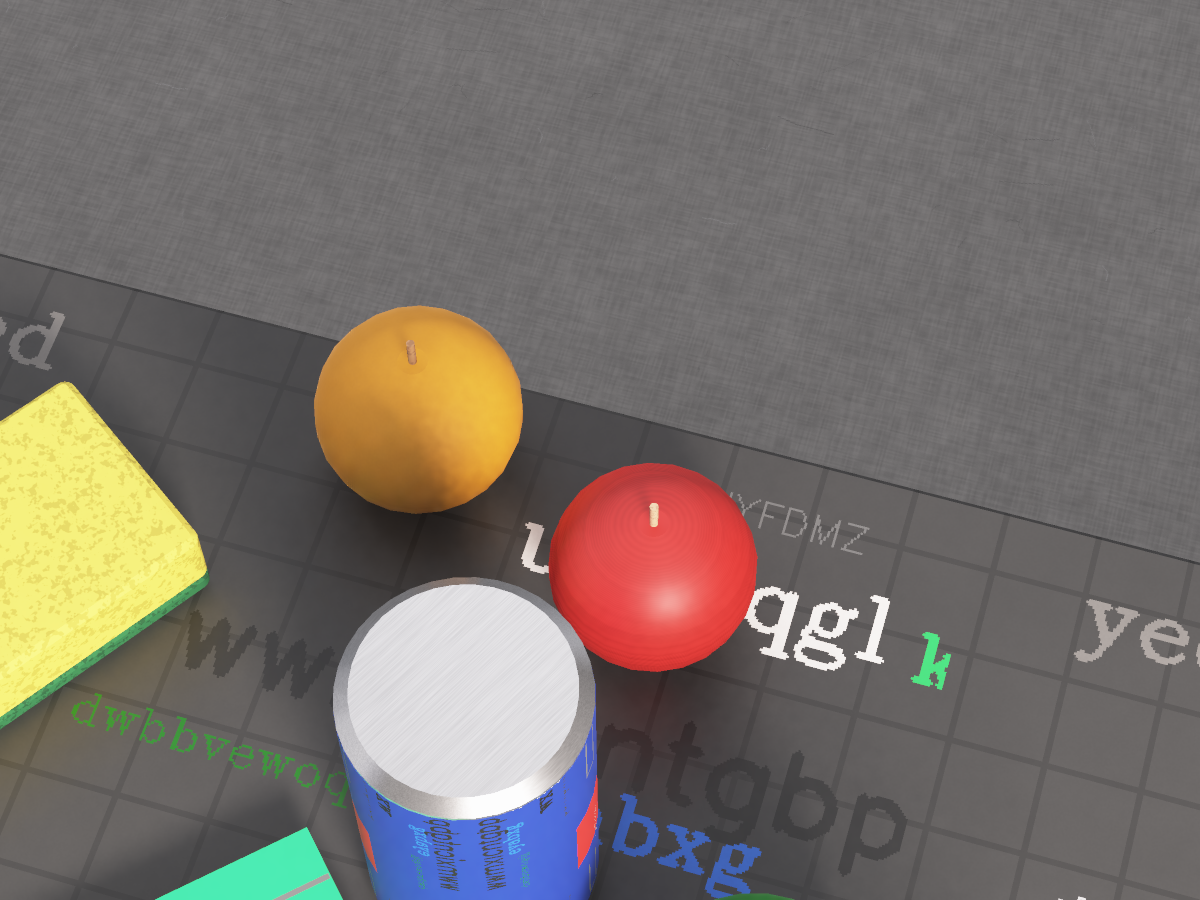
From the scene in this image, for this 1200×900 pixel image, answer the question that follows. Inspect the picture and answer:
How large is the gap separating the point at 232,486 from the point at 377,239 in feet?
3.20

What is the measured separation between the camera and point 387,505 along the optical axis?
834 mm

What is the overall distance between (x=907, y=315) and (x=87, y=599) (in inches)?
41.41

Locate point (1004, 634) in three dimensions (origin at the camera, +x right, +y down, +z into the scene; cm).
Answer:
(12.1, 5.5, 83.8)

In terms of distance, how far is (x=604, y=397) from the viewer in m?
1.77

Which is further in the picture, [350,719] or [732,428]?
[732,428]

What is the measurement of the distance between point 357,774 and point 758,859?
157mm

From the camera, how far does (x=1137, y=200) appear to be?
1838 mm

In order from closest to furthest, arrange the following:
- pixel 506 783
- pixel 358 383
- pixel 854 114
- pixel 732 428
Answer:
1. pixel 506 783
2. pixel 358 383
3. pixel 732 428
4. pixel 854 114

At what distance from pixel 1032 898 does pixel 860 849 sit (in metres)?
0.05

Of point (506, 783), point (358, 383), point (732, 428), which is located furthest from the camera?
point (732, 428)

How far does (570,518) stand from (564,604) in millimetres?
25

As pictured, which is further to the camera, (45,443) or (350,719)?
(45,443)

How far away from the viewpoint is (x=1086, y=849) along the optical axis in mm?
806

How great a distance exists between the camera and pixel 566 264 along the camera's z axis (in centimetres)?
181.8

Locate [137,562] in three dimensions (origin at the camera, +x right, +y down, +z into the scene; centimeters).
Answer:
(-13.5, 3.3, 81.9)

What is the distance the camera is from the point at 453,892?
0.73 meters

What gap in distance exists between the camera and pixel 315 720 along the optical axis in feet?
2.71

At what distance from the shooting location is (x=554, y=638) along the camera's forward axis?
2.312 feet

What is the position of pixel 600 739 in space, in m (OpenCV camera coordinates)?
(0.000, 0.085, 0.823)

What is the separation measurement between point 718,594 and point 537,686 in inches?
4.33

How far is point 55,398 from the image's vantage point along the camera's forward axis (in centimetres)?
84.5

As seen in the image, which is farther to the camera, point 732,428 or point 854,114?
point 854,114
